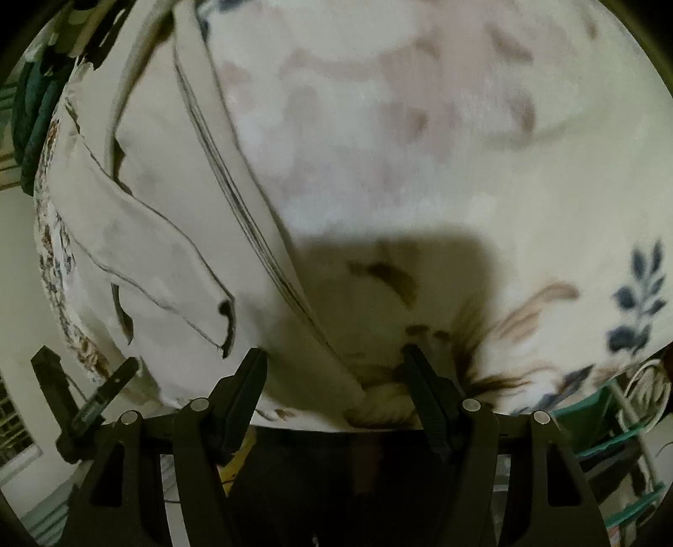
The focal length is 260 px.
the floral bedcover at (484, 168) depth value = 63 millimeters.
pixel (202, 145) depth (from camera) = 81 millimeters.
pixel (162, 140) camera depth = 83 millimeters.
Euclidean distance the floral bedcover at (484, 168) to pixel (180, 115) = 117 millimeters.
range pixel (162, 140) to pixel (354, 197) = 92 millimeters.
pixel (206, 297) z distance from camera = 113 millimeters.
